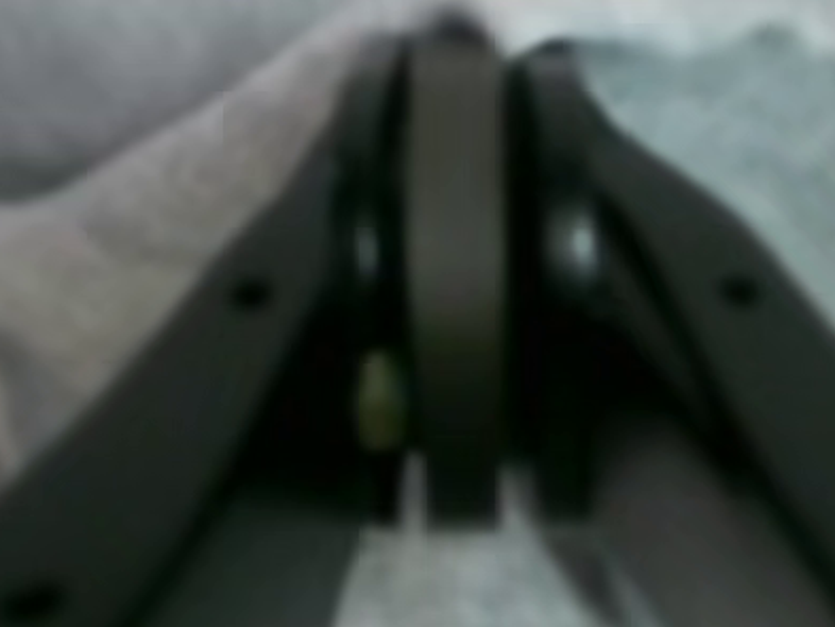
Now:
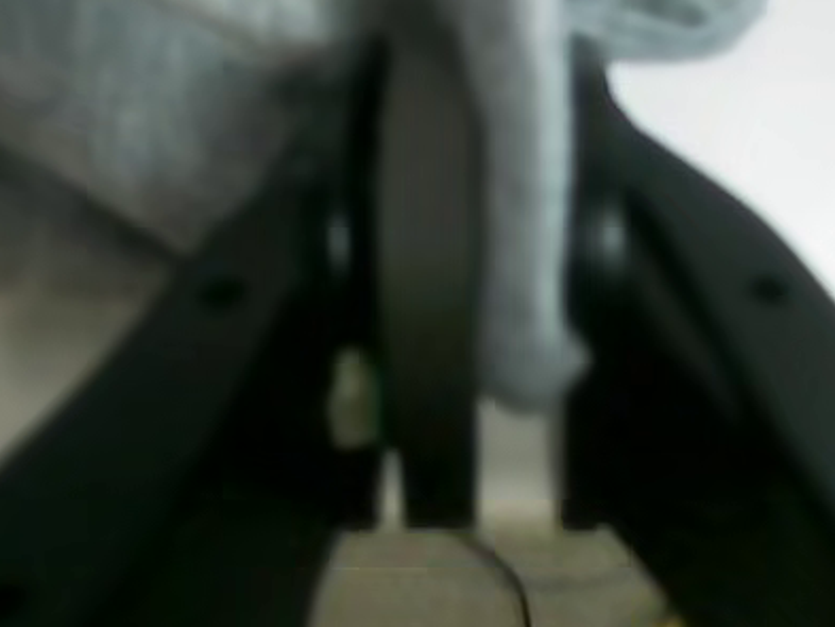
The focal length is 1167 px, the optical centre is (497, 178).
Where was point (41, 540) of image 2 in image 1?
on the gripper
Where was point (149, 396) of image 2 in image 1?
on the gripper
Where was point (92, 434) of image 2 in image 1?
on the gripper
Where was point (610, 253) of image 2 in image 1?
on the gripper
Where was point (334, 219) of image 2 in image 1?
on the gripper
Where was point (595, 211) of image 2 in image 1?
on the gripper
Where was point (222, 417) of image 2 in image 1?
on the gripper
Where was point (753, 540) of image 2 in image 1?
on the gripper
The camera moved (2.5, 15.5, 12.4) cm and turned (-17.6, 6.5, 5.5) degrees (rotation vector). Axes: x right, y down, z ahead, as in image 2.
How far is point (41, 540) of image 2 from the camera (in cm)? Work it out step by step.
In image 1: it moves with the camera, so can't triangulate
Depth ≈ 6.2 cm
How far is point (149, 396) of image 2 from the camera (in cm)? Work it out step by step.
In image 1: it moves with the camera, so can't triangulate
Depth ≈ 7.4 cm
